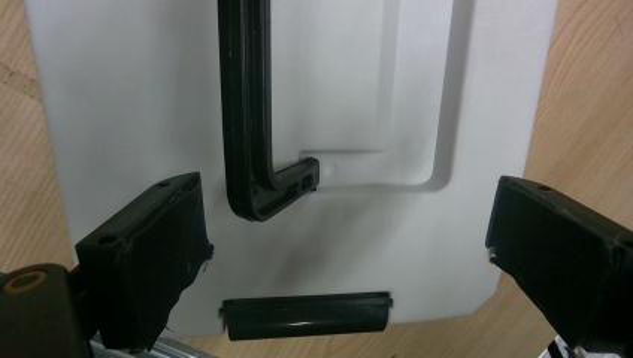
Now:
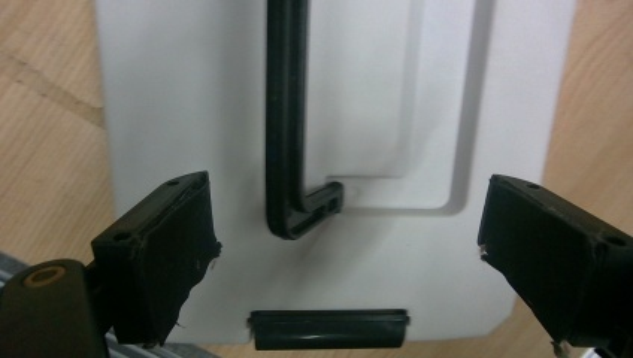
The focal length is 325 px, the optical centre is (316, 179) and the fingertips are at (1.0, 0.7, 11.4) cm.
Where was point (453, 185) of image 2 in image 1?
[436, 162]
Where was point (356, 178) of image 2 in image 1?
[332, 153]
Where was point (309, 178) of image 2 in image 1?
[278, 153]
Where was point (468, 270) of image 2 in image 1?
[453, 249]
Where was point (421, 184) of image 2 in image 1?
[403, 159]
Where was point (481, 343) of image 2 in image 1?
[465, 322]
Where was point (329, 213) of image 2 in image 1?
[304, 191]
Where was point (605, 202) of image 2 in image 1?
[589, 175]
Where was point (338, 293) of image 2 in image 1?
[316, 277]
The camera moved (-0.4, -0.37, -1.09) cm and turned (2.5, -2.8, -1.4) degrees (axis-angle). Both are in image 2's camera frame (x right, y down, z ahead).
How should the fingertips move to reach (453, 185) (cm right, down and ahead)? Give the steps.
Match in image 1: (436, 162)
Lens distortion: small
With the camera's turn undone = (436, 162) rotated by (-2.5, 2.8, 1.4) degrees = (454, 179)
Disparity in y = 179 - 185 = -6 px, too small to triangulate
Estimated depth ~ 13.6 cm
Right of the camera = (x - centre x) * depth / focal length = (453 - 316) * 13.6 / 325 = 5.7 cm
Down from the camera = (y - centre y) * depth / focal length = (185 - 179) * 13.6 / 325 = 0.3 cm
Offset = (right, down, depth) - fingertips = (5.7, 0.3, 13.6) - (1.0, 0.7, 11.4) = (4.7, -0.4, 2.2) cm
Is that point where the fingertips would close? no
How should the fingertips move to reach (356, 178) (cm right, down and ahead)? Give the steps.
Match in image 1: (332, 153)
Lens distortion: small
With the camera's turn undone = (332, 153) rotated by (-2.5, 2.8, 1.4) degrees = (348, 168)
Disparity in y = 168 - 178 = -10 px
Pixels from centre = 168 - 179 = -11 px
Depth = (focal length * move down - pixels from centre * move ahead) / disparity = (325 * (-0.37) - (-11) * (-1.09)) / (-10) = (-120.25 - 11.99) / (-10) = -132.24 / (-10) = 13.2 cm
Right of the camera = (x - centre x) * depth / focal length = (356 - 316) * 13.2 / 325 = 1.6 cm
Down from the camera = (y - centre y) * depth / focal length = (178 - 179) * 13.2 / 325 = 0.0 cm
Offset = (right, down, depth) - fingertips = (1.6, 0.0, 13.2) - (1.0, 0.7, 11.4) = (0.6, -0.7, 1.8) cm
Is that point where the fingertips would close? no
